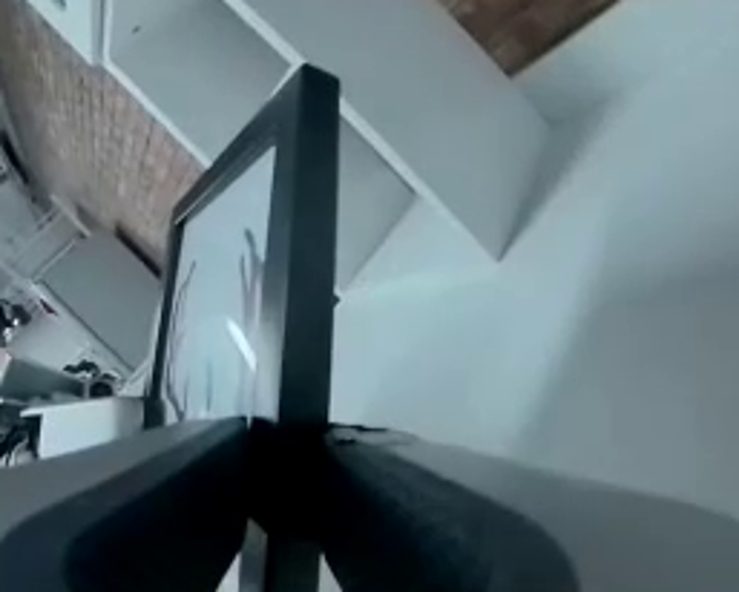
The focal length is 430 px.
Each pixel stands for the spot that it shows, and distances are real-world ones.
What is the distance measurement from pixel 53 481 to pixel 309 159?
0.312 feet

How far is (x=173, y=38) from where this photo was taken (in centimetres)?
42.8

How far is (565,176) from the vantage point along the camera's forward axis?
1.176 feet

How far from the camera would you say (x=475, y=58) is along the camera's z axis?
0.32 meters

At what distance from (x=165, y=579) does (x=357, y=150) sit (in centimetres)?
56.0

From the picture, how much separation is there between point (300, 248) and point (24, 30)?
4.432ft

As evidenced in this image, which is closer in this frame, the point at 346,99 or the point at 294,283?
the point at 294,283

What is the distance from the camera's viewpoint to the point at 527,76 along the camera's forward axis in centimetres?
35.5

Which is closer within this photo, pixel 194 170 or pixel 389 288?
pixel 389 288

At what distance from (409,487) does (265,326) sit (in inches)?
2.08

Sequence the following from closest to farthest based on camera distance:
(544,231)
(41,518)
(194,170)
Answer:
1. (41,518)
2. (544,231)
3. (194,170)

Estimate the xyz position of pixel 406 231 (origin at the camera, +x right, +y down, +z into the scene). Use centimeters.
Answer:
(4.9, -8.2, 56.2)

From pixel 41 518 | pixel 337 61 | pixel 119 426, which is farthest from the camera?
pixel 337 61

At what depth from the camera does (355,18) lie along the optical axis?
9.71 inches

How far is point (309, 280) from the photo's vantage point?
0.360 feet

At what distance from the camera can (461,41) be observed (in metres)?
0.31

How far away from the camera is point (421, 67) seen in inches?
10.81

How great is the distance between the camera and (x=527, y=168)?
32.8 centimetres

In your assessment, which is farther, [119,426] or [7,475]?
[119,426]

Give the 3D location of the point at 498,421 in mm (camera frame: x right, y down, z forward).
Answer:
(89, 87, 305)

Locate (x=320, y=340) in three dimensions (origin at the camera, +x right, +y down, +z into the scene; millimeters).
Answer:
(-12, 11, 110)

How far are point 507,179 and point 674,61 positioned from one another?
199mm

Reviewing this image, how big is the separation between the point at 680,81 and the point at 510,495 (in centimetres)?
40.1
